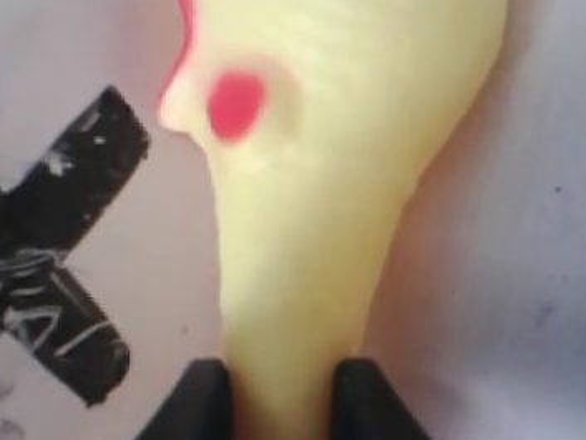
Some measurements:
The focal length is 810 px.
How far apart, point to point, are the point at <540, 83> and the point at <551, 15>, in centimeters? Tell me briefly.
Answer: approx 1.0 centimetres
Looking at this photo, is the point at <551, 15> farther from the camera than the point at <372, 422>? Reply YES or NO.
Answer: YES.
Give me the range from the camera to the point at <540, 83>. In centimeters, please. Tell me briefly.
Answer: About 11.8 centimetres.
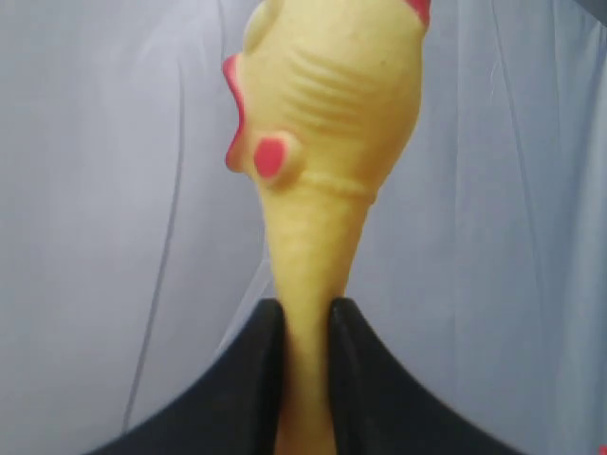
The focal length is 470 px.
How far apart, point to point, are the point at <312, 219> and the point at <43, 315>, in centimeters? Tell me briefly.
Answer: approx 29.1 centimetres
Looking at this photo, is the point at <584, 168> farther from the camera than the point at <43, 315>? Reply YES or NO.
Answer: YES.
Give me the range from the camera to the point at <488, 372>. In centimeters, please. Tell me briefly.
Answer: About 59.7 centimetres.
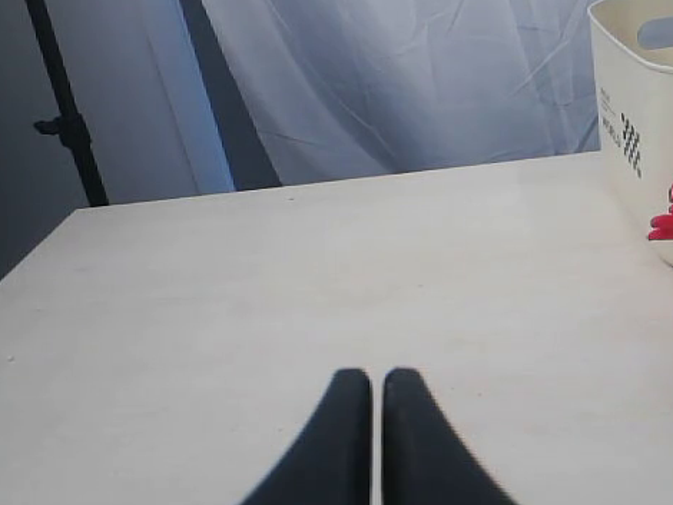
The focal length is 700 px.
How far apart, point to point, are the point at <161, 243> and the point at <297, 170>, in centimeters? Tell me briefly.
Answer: approx 39.3 centimetres
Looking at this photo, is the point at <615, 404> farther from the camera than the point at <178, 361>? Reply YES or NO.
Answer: NO.
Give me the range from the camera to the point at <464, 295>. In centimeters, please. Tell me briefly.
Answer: About 48.9 centimetres.
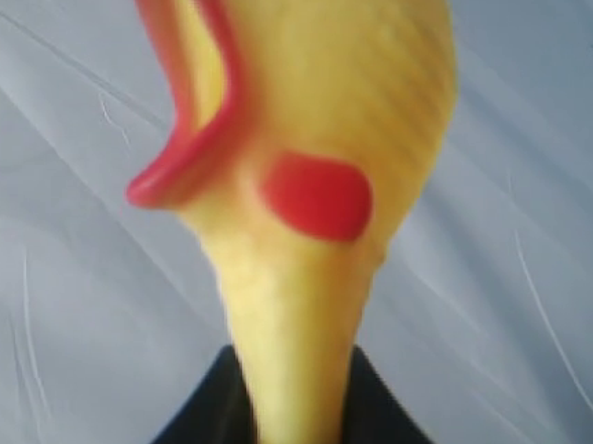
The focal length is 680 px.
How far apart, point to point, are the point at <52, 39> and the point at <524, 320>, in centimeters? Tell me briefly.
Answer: approx 67.4 centimetres
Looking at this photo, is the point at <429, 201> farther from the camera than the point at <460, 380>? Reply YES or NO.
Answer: YES.
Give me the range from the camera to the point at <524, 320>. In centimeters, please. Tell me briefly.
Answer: About 88.8 centimetres.
